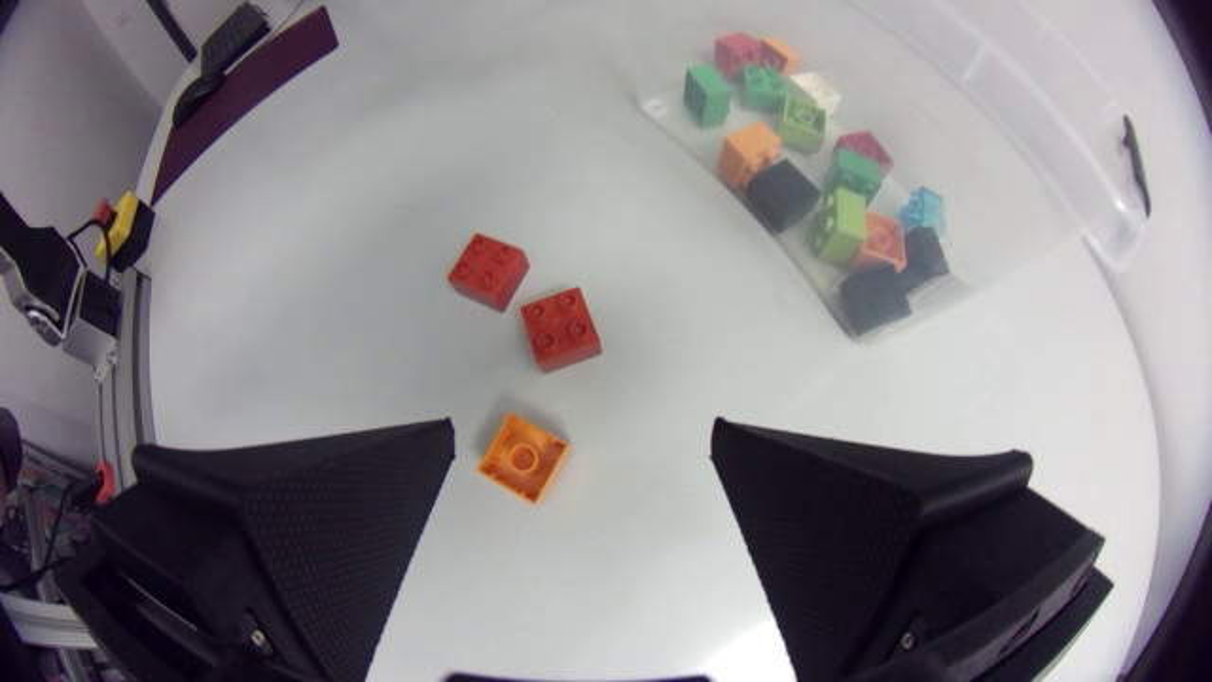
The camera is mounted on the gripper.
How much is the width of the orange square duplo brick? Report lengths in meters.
0.033 meters.
